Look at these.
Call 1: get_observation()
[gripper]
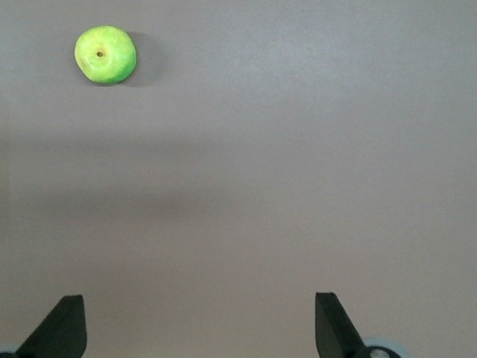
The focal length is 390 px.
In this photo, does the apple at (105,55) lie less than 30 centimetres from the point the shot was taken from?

No

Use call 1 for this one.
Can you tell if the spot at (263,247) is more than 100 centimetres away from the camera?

No

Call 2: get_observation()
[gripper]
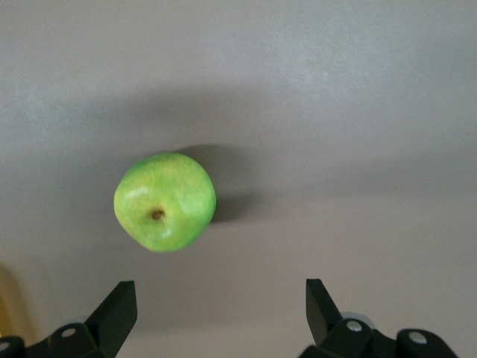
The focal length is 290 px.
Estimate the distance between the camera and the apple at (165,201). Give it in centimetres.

Around 22.2 centimetres

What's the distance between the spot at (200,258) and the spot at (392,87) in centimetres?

Around 24.9 centimetres

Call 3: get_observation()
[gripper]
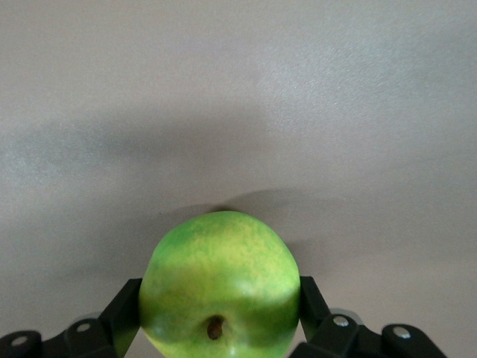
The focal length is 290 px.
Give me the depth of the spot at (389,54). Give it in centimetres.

Around 16.5 centimetres

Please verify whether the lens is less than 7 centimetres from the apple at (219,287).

No

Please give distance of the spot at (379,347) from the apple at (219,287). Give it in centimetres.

Around 6.2 centimetres

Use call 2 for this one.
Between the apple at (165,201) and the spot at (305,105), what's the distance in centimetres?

Around 14.8 centimetres

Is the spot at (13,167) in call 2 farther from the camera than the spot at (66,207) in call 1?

No

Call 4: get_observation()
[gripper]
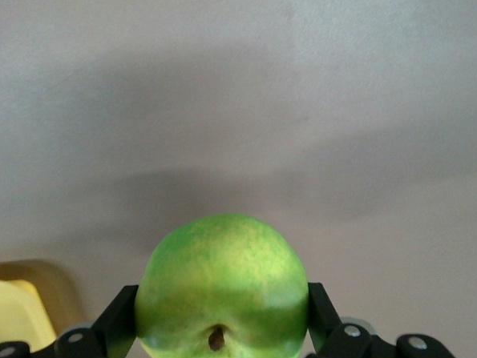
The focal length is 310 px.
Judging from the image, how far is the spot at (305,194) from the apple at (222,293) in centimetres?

Around 17.7 centimetres

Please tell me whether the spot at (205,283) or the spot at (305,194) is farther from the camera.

The spot at (305,194)

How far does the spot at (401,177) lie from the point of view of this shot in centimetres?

Around 27.3 centimetres

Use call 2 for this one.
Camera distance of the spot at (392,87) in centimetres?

Around 25.1 centimetres

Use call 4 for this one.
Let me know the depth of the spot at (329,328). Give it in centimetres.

Around 11.3 centimetres

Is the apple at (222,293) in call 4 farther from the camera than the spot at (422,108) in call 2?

No

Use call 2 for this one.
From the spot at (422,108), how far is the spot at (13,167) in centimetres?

Around 39.3 centimetres

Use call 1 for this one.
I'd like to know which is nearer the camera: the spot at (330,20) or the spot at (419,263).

The spot at (330,20)

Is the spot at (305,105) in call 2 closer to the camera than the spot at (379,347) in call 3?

No

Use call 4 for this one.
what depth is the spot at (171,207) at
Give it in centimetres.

Around 28.5 centimetres

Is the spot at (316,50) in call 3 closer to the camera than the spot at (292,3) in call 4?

Yes

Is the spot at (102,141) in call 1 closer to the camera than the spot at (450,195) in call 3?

No

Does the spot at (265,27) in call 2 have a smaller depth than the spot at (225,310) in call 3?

No

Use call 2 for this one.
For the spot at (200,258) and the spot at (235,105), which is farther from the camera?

The spot at (200,258)

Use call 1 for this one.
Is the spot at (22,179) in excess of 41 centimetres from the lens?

Yes

